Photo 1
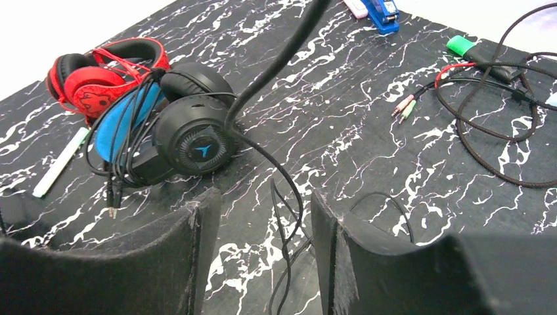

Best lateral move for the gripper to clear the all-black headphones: right.
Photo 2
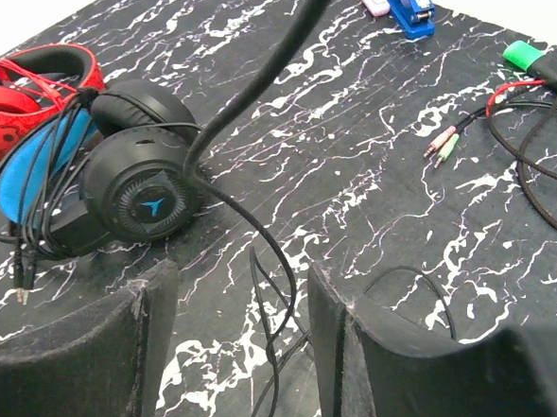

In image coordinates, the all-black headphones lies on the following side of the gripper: left.
